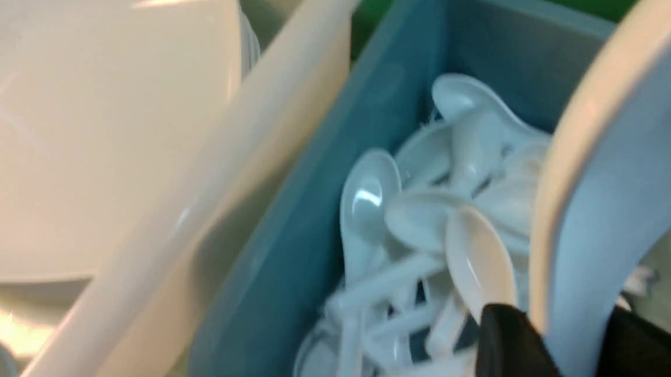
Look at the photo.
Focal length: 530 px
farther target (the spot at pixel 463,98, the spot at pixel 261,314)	The spot at pixel 463,98.
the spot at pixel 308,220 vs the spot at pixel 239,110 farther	The spot at pixel 308,220.
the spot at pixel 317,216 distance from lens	30.9 cm.
